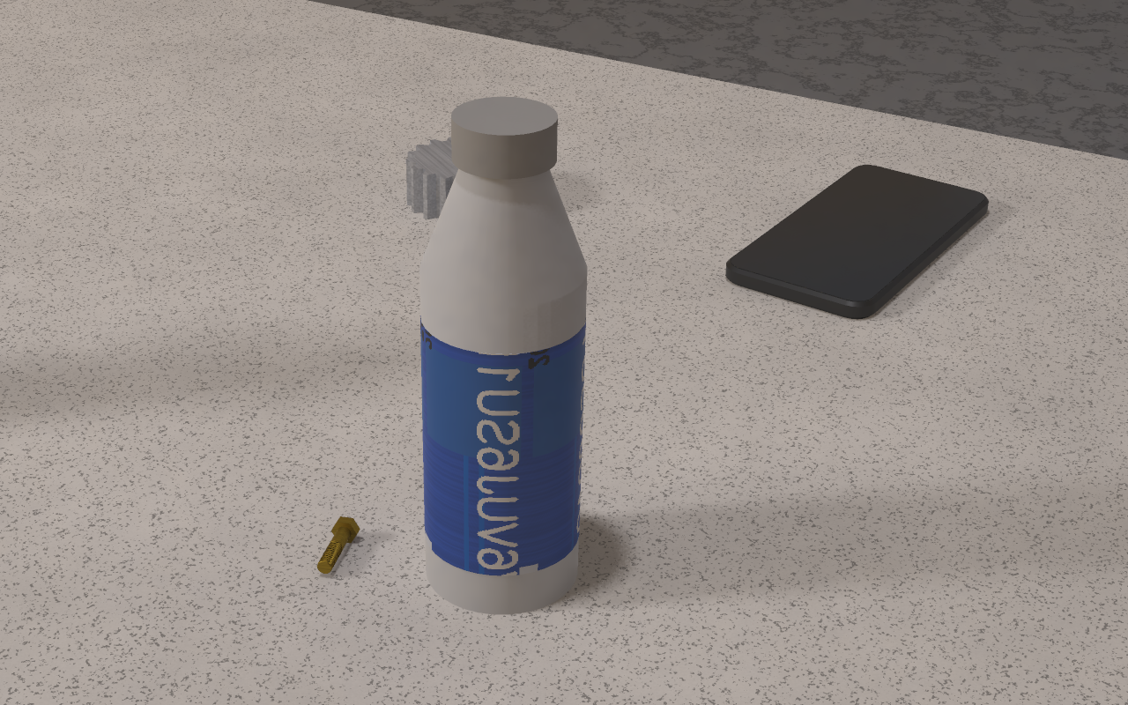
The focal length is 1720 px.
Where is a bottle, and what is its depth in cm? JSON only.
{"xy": [502, 367], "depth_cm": 49.4}
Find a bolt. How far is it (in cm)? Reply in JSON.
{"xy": [337, 543], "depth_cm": 55.8}
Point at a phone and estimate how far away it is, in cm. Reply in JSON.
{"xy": [857, 241], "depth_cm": 76.5}
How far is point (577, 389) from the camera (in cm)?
51.5
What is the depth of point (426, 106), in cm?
92.3
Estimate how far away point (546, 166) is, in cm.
48.1
